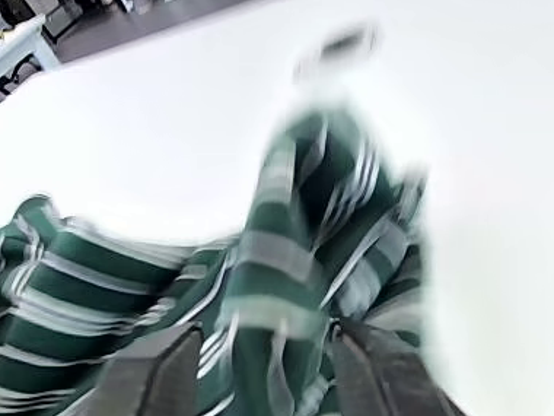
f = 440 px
Need the closer of point (x=92, y=396) and point (x=15, y=362) to the camera.
=> point (x=92, y=396)
What depth would a depth sensor at the camera report for point (x=156, y=345)? Measure in mm. Just the number.
=> 82
Could you estimate how far point (x=43, y=307) is from the camera? Measure in mm. Just the number.
=> 185
Where along the depth axis is point (x=245, y=333), counting from the camera? Measure in mm. Just the number.
=> 102
